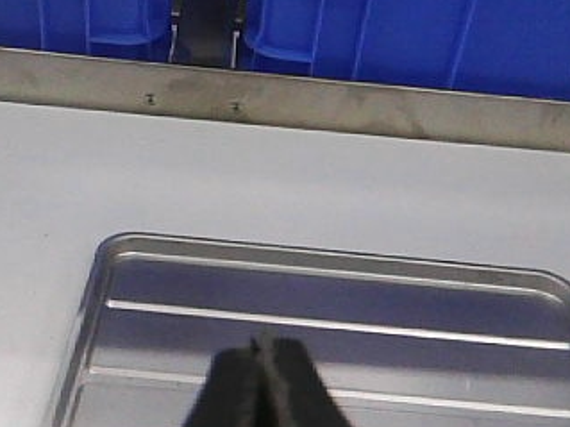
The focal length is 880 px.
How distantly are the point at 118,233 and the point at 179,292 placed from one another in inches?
2.37

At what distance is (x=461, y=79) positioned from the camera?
1.902ft

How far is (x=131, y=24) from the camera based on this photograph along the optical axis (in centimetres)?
55.3

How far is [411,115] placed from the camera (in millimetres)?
582

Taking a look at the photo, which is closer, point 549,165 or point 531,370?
point 531,370

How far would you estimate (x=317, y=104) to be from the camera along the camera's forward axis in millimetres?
577

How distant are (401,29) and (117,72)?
0.603ft

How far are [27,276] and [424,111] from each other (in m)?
0.287

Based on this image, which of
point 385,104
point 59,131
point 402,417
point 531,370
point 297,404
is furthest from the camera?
point 385,104

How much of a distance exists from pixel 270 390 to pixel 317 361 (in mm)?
293

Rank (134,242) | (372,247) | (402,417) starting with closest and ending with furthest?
1. (402,417)
2. (134,242)
3. (372,247)

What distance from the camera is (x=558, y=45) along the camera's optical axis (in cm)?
56.3

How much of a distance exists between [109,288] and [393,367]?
0.443 feet

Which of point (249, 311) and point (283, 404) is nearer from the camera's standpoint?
point (283, 404)

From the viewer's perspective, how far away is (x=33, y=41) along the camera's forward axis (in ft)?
1.840

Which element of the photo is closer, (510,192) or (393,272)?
(393,272)

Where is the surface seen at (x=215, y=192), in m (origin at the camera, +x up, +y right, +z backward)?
(0.012, -0.040, -0.503)

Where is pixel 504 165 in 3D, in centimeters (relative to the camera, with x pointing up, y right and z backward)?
(3.1, 14.1, -57.2)

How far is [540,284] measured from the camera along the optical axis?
453mm

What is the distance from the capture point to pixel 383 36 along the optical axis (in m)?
0.560

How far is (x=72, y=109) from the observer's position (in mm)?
568

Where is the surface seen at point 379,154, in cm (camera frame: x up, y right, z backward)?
(3.8, 6.0, -56.4)

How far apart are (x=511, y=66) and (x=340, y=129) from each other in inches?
4.61
